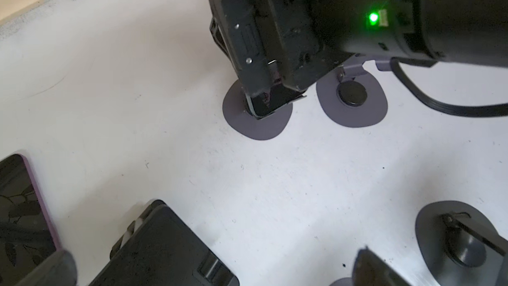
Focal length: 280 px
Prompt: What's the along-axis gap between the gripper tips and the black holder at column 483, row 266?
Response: 10.6 cm

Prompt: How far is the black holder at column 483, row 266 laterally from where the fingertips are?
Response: right: 25.1 cm

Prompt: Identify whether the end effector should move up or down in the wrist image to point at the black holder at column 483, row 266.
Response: down

